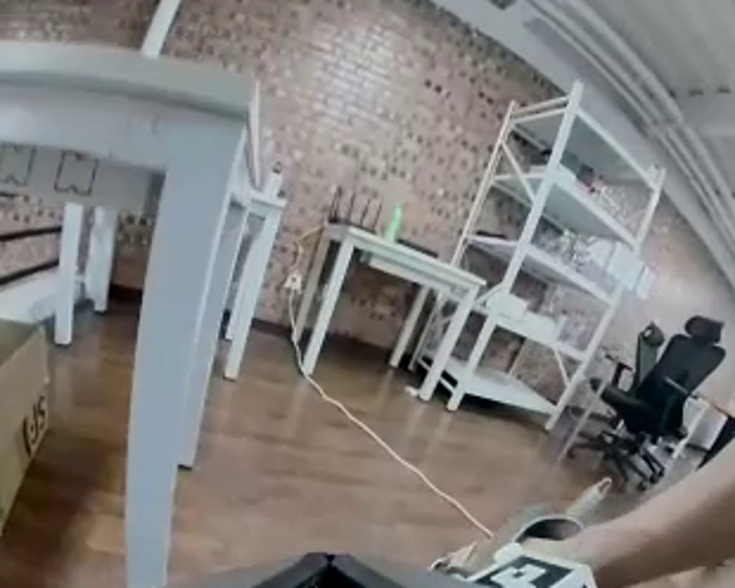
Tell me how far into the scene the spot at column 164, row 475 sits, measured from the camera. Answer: 11.4 inches
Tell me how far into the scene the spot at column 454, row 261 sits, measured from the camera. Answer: 92.9 inches
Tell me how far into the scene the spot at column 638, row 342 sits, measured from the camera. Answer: 98.9 inches
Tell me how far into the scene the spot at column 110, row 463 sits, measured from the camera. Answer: 25.7 inches
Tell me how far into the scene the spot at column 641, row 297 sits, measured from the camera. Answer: 121.9 inches
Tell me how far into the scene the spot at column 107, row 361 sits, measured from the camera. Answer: 43.3 inches
